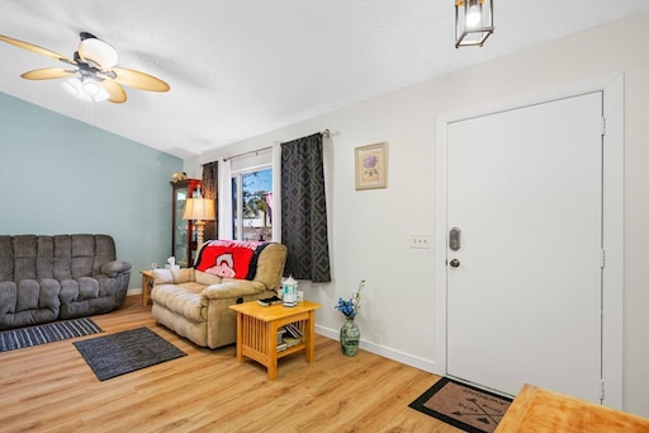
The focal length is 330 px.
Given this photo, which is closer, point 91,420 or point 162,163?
point 91,420

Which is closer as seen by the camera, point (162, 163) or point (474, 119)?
point (474, 119)

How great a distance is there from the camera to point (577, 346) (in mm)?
1993

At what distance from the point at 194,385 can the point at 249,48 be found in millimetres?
2530

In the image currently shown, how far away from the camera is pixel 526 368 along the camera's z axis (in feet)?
7.06

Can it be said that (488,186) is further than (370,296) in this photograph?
No

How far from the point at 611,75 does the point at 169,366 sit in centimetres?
353

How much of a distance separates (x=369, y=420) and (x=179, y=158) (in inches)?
204

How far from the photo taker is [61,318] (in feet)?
12.0

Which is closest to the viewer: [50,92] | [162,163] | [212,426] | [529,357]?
[212,426]

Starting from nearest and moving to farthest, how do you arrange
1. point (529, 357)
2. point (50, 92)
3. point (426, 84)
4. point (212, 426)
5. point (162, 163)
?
point (212, 426) < point (529, 357) < point (426, 84) < point (50, 92) < point (162, 163)

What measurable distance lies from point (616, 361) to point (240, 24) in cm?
306

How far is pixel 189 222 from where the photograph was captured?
5019mm

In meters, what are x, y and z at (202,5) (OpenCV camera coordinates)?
(-0.80, -1.35, 2.14)

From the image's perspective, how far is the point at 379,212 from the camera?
2907mm

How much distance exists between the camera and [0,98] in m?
3.97

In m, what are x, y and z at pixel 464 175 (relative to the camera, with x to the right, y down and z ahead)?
(0.99, -0.28, 2.44)

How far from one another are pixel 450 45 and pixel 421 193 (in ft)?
3.36

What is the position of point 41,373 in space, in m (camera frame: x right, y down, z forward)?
(-2.19, 1.21, 2.36)

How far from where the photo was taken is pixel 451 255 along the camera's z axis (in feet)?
8.14

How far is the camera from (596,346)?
194cm

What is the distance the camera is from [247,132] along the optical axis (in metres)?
4.14

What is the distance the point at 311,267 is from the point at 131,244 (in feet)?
11.2
